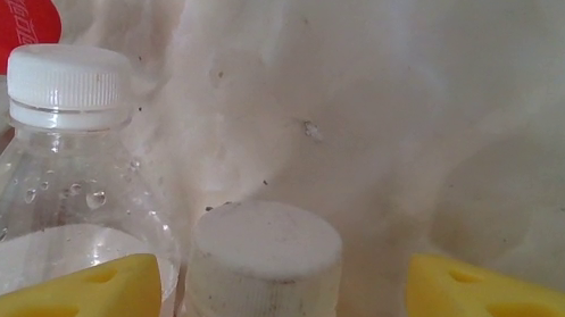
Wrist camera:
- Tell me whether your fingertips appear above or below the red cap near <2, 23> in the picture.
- The fingertips appear below the red cap near <2, 23> in the picture.
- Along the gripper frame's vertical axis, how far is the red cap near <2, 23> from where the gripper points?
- Move the gripper 3.6 cm up.
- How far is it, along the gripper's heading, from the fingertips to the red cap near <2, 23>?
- Close to 6.6 cm.
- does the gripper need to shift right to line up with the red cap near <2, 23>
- no
